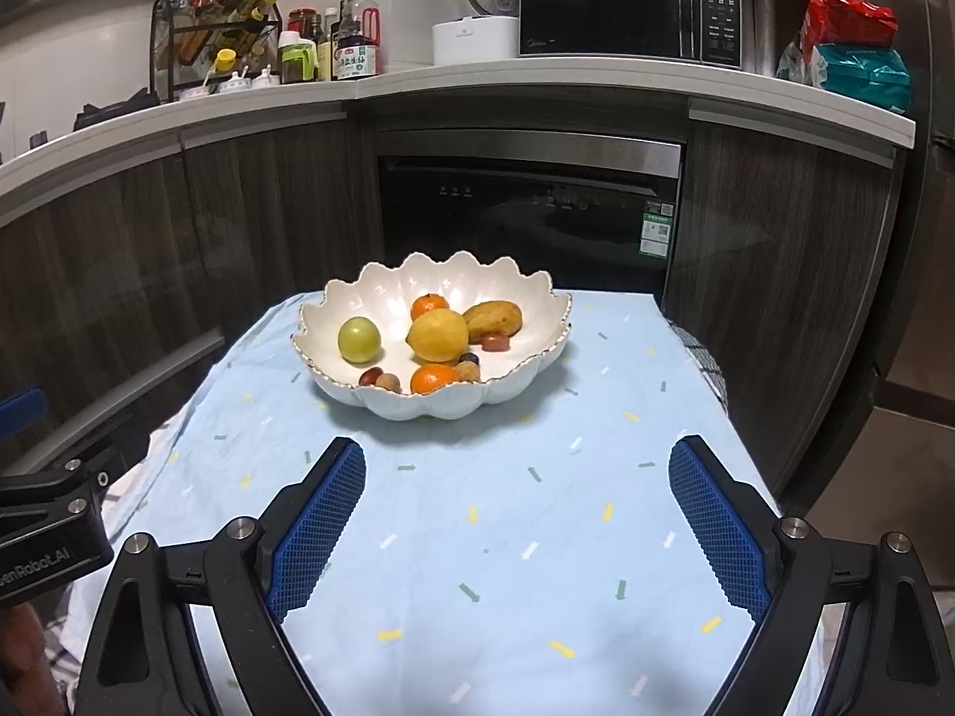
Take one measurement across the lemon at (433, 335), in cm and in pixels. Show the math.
Actual span ≈ 6.1 cm
Endpoints: (407, 335), (468, 335)
Span in the image = 468 − 407 = 61 px
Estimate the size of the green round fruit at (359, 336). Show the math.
Actual span ≈ 4.9 cm
Endpoints: (359, 316), (359, 363)
Span in the image = 363 − 316 = 47 px
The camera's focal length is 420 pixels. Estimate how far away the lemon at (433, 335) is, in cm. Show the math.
Distance from the camera = focal length × actual span ÷ span in the image = 420 × 6.1 ÷ 61 = 42.0 cm
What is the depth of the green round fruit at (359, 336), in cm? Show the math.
Distance from the camera = focal length × actual span ÷ span in the image = 420 × 4.9 ÷ 47 = 43.8 cm
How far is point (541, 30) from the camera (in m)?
0.687
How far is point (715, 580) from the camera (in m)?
0.212
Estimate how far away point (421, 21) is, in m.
0.869
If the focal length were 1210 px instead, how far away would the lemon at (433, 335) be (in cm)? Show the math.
Distance from the camera = focal length × actual span ÷ span in the image = 1210 × 6.1 ÷ 61 = 121.0 cm
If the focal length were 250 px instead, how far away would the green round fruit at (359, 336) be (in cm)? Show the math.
Distance from the camera = focal length × actual span ÷ span in the image = 250 × 4.9 ÷ 47 = 26.1 cm
